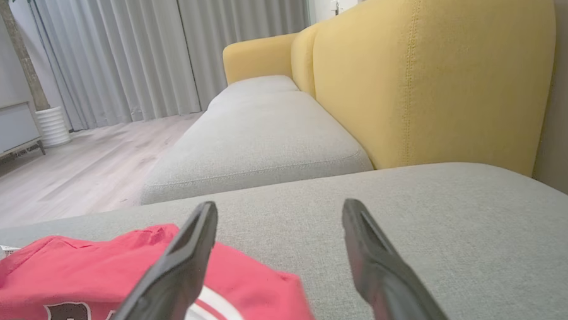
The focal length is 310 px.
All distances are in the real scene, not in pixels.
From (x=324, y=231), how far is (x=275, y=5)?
12.358 feet

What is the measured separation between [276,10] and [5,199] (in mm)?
3123

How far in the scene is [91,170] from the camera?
2123 mm

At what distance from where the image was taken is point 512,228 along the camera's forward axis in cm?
31.9

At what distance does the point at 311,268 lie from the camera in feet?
0.947

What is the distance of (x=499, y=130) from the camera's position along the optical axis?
0.628 m

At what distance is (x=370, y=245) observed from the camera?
8.6 centimetres

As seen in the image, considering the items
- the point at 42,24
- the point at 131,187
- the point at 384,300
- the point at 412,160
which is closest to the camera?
the point at 384,300

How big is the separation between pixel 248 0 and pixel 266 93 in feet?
7.799

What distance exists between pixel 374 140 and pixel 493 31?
0.300 m

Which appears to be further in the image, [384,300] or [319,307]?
[319,307]

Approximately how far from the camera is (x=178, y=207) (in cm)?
46.0

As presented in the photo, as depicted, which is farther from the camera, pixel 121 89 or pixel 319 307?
pixel 121 89

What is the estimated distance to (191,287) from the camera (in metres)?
0.081

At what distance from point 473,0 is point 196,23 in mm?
3588

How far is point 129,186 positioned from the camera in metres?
1.711

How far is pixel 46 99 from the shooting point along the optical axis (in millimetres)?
3370

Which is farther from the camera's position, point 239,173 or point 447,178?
point 239,173

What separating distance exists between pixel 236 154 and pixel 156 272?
2.271ft

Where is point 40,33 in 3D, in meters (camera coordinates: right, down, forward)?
(-2.706, -1.402, 3.411)

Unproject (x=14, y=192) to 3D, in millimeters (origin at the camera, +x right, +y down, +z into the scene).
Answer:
(-1731, 207, 1901)

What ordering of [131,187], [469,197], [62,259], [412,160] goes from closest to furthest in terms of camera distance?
[62,259] → [469,197] → [412,160] → [131,187]

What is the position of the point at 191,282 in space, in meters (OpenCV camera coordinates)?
(-0.025, 0.033, 0.080)
